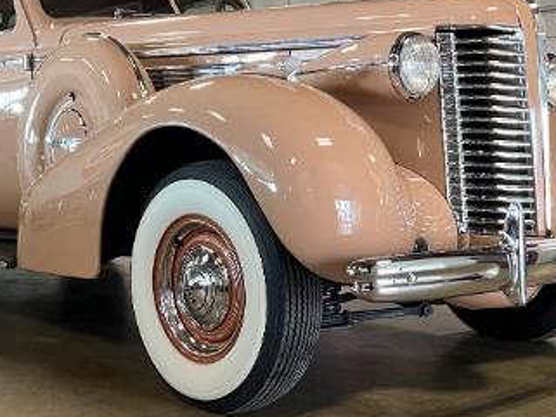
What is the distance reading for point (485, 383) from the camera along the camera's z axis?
3249mm

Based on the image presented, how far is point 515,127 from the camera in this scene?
2880mm

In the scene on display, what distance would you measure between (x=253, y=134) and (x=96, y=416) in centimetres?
100

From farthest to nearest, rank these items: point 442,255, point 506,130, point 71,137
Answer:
point 71,137
point 506,130
point 442,255

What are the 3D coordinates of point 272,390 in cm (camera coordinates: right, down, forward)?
(-2, 53, 266)

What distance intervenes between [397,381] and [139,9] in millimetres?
2130

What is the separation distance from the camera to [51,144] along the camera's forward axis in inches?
144

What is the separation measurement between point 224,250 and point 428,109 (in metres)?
0.80

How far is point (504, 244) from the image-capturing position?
2559 millimetres

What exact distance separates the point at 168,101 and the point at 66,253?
2.36 feet

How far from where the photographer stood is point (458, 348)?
12.4 ft

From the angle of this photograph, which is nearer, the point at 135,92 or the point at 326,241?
the point at 326,241

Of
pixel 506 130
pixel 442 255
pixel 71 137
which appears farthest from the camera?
pixel 71 137

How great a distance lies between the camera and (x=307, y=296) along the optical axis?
2.60m

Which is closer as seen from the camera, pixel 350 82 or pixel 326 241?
pixel 326 241

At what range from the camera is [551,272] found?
2.66 meters

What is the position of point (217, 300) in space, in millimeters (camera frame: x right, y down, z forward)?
(-188, 282, 2791)

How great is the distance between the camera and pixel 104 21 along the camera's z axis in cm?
387

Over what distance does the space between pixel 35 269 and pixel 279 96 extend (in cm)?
127

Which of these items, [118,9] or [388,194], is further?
[118,9]

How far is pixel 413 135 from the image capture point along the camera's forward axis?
295cm

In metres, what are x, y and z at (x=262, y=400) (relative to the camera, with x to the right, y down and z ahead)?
(-0.05, 0.56, 2.68)

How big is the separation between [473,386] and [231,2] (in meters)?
2.42
